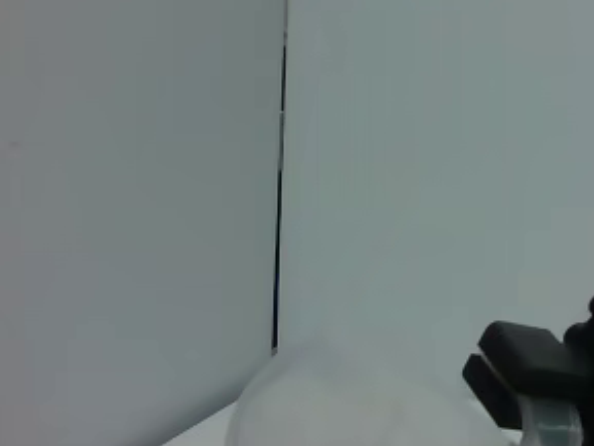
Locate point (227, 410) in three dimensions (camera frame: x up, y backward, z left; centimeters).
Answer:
(-13.2, -88.9, 4.9)

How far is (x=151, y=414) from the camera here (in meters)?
0.818

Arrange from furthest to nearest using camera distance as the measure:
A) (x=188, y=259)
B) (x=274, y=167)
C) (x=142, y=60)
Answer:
(x=274, y=167)
(x=188, y=259)
(x=142, y=60)

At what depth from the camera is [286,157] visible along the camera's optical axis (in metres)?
0.952

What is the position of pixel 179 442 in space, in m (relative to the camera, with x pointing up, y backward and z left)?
(-0.144, -0.823, 0.077)

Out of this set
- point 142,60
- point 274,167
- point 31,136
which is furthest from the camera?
point 274,167

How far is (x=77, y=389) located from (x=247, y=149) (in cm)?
24.0

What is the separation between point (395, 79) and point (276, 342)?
23.0cm

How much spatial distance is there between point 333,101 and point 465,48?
108 mm

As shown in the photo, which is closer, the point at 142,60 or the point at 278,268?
the point at 142,60

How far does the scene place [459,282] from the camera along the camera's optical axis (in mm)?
917

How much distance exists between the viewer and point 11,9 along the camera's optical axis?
63.8cm

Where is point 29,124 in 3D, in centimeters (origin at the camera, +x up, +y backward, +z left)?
(5.3, -66.4, 14.3)

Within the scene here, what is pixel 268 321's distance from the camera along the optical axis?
0.966 m

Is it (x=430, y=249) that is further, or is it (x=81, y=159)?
(x=430, y=249)

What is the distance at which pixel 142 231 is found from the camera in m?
0.781

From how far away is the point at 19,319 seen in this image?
0.677 metres

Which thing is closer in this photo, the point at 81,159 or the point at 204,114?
the point at 81,159

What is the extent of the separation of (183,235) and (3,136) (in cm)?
20.7

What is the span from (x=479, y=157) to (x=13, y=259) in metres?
0.368

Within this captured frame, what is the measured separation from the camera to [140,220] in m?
0.777

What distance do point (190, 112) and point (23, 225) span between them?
0.182m

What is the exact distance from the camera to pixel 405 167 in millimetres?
918
